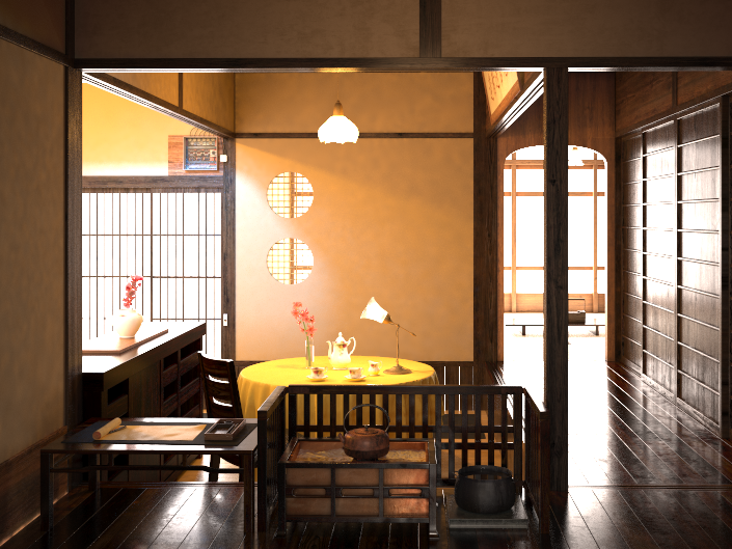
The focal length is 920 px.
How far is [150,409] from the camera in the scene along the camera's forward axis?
17.9 ft

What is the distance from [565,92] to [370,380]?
7.92 feet

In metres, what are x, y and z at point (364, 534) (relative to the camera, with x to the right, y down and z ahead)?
(0.00, 1.06, 3.82)

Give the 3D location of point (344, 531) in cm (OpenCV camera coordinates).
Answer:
(-9, 105, 386)

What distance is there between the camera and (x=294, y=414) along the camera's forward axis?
4396mm

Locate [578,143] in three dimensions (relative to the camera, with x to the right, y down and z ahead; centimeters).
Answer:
(190, -117, 811)

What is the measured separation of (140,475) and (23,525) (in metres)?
1.35

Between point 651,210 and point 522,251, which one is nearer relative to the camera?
point 651,210

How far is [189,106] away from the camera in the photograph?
6.64m

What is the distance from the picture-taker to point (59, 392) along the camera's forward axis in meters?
4.35

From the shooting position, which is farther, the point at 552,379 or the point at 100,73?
the point at 100,73

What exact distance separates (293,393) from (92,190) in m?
4.75

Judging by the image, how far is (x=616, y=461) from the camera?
16.1 feet

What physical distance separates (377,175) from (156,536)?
16.1ft

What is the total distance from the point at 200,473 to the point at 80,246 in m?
2.36

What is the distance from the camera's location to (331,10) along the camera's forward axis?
432 cm

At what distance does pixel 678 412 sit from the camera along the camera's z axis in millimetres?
6078

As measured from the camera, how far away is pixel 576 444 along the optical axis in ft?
17.2

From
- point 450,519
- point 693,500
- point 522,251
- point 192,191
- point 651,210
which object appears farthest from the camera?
point 522,251

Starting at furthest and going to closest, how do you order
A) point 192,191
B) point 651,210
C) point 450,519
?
1. point 192,191
2. point 651,210
3. point 450,519

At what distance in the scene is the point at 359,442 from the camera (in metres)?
3.88

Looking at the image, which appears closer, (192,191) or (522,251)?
(192,191)

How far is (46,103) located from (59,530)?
183 cm
